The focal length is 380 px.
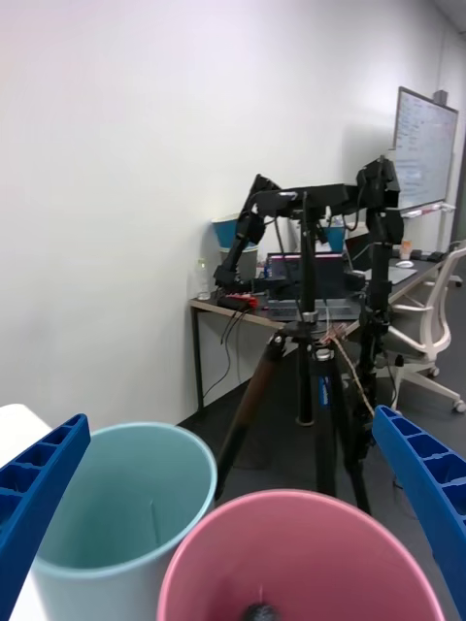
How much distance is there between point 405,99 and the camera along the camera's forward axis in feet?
9.070

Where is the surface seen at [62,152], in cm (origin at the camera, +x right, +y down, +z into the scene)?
(-58.9, -57.0, 133.9)

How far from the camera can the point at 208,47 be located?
68.11 inches

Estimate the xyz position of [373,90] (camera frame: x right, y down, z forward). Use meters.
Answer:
(1.146, -1.771, 2.993)

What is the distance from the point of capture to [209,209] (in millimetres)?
1919

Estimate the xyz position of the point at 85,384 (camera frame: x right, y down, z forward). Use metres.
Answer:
(-0.595, 0.297, 1.586)

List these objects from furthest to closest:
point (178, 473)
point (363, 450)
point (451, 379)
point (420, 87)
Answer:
point (420, 87)
point (451, 379)
point (363, 450)
point (178, 473)

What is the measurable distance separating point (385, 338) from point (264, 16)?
1.823 m

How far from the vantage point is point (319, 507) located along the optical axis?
29.4cm

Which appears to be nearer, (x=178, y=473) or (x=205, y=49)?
(x=178, y=473)

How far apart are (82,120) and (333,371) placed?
1.256 meters

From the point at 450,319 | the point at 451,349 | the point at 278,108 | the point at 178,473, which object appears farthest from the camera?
the point at 450,319

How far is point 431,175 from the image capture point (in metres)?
3.541

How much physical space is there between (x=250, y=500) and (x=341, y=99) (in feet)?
9.853

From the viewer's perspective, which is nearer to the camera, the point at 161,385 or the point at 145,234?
the point at 145,234

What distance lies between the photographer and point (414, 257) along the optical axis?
257.5 cm

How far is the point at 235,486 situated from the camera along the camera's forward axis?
5.249 feet

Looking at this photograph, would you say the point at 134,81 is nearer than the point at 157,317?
Yes

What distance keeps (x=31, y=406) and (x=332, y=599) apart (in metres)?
1.408

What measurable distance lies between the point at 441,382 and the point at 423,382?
33.5 cm

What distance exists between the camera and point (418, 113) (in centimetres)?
300.8

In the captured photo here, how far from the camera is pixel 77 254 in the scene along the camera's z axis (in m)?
1.449

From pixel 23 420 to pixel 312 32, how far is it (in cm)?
262.2
